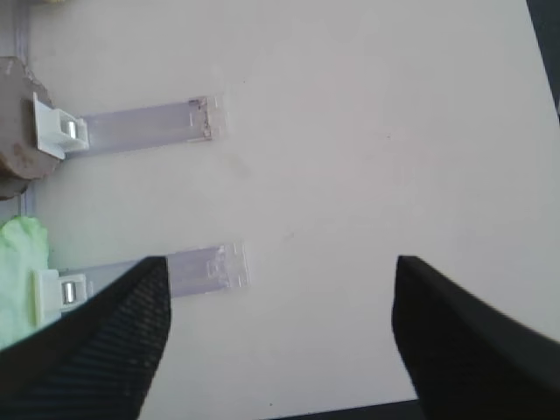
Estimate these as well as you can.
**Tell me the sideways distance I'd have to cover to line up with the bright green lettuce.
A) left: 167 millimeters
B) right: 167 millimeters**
A

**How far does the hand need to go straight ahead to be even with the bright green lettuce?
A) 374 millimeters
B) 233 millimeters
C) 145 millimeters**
C

